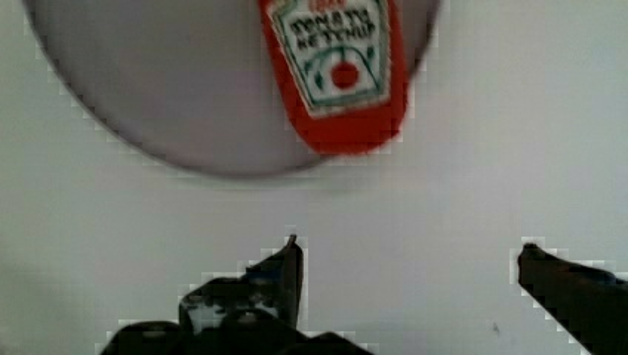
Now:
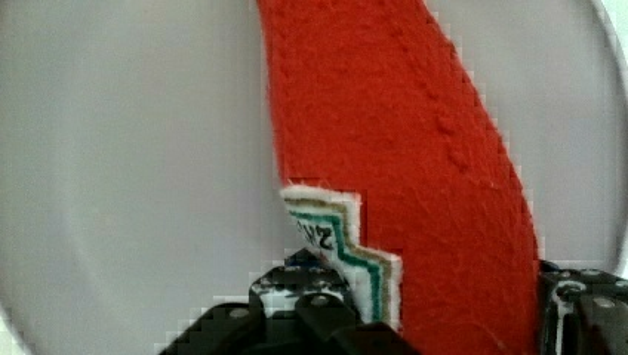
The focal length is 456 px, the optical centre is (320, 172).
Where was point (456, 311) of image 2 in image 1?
out of view
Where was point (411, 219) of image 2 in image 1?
out of view
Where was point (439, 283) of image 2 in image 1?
out of view
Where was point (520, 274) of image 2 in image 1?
moved
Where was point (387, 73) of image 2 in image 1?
out of view
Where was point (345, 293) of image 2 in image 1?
on the gripper
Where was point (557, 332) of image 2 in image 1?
on the gripper
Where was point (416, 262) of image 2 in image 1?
out of view
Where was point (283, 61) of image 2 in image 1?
out of view
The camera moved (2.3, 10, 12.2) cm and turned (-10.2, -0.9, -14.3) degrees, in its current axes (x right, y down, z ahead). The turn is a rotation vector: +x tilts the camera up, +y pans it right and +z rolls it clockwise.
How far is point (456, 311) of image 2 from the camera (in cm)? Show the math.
Match in image 1: out of view, so can't triangulate
Depth ≈ 12.7 cm
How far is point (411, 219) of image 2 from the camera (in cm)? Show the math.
Match in image 1: out of view, so can't triangulate
Depth ≈ 12.8 cm
